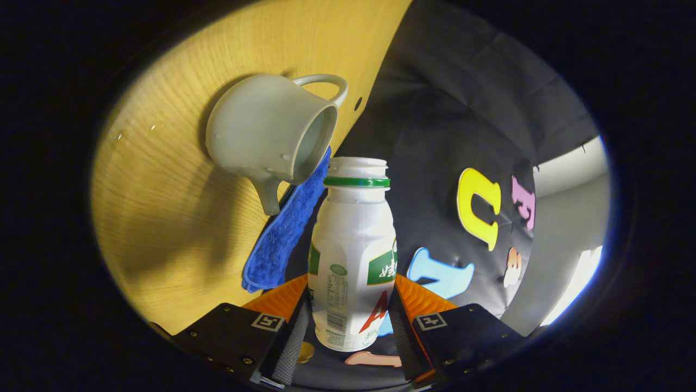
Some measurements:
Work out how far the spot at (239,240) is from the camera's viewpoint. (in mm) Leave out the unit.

197

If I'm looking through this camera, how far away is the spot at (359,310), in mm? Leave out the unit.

84

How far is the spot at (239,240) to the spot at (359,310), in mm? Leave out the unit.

193

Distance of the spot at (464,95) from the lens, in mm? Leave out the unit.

466

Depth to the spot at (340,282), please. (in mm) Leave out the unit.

81

